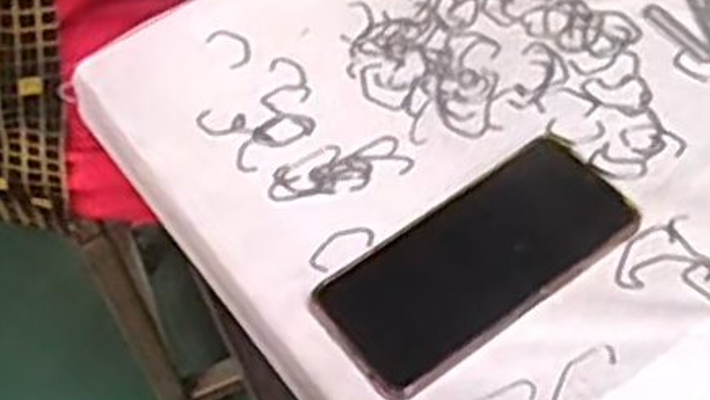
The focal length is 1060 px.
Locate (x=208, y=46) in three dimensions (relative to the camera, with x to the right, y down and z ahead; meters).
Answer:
(-0.091, -0.096, 0.669)

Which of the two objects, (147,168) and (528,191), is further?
(147,168)

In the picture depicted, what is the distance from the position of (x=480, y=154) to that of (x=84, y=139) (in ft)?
1.032

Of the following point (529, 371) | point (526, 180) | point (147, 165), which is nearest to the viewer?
point (529, 371)

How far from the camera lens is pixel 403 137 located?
0.614 meters

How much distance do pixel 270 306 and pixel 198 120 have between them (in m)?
0.138

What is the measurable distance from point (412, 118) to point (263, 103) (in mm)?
90

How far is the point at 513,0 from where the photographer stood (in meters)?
0.666

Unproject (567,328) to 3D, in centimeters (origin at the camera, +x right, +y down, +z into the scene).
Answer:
(10.8, 6.6, 53.1)

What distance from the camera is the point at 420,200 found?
580 millimetres

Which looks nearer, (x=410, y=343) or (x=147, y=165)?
(x=410, y=343)

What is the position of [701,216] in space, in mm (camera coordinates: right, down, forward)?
(187, 9, 561)

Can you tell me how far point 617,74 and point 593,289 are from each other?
151 mm

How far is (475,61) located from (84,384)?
38.24 inches

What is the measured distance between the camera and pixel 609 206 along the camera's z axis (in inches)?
22.01

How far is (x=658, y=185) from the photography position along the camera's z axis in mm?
575

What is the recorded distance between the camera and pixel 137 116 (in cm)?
65.0

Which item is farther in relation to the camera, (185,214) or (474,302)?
(185,214)

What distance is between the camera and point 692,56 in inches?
24.65

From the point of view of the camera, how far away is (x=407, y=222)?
0.571m

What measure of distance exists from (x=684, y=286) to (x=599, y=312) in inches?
1.86

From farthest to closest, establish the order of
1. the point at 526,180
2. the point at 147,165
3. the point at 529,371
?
the point at 147,165 → the point at 526,180 → the point at 529,371

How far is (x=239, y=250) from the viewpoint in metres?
0.585
